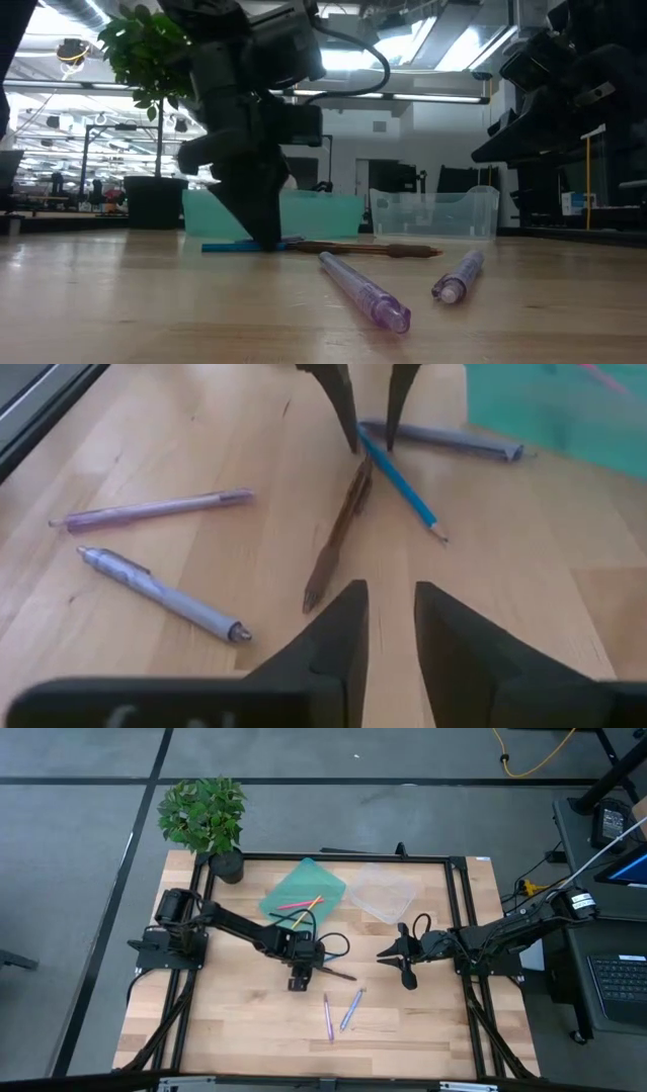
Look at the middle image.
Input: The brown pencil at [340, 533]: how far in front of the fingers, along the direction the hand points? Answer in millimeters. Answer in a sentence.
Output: The forward offset of the brown pencil at [340, 533] from the gripper's fingertips along the approach axis is 145 mm.
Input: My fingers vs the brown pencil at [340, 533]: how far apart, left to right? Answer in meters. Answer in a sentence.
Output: The lateral shift required before the jaws line up with the brown pencil at [340, 533] is 0.021 m to the left.
